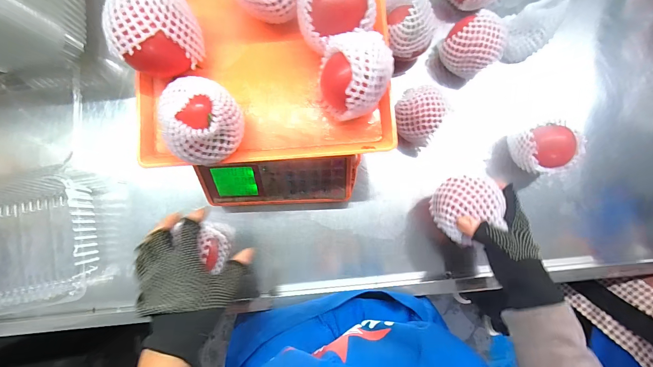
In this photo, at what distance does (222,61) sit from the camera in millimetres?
359

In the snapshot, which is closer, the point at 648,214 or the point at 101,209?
the point at 101,209

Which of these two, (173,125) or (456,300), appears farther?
(456,300)

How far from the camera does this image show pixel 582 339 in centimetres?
30.8

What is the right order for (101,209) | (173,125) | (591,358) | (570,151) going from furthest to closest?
1. (101,209)
2. (570,151)
3. (591,358)
4. (173,125)

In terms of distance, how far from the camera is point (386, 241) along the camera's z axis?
0.46 metres

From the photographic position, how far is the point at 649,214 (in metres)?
0.54

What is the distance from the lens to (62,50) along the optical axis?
42.7cm

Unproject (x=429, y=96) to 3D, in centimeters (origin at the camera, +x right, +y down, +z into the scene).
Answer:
(14.0, -11.8, 40.1)

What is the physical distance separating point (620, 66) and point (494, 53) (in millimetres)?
271

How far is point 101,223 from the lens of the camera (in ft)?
1.52

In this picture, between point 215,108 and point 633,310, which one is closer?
point 215,108

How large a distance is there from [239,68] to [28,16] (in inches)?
11.29

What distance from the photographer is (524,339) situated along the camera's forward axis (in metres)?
0.33

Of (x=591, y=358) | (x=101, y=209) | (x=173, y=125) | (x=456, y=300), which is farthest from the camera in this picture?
(x=456, y=300)

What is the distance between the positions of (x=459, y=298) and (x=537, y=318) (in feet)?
3.25

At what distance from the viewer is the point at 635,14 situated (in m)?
0.50

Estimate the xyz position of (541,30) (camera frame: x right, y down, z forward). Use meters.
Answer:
(0.313, -0.223, 0.429)

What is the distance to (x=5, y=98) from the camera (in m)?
0.54

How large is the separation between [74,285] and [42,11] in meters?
0.37

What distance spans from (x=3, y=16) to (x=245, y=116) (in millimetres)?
312

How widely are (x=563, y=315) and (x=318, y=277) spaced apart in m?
0.30

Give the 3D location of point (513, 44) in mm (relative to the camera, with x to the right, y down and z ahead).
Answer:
(284, -212, 449)
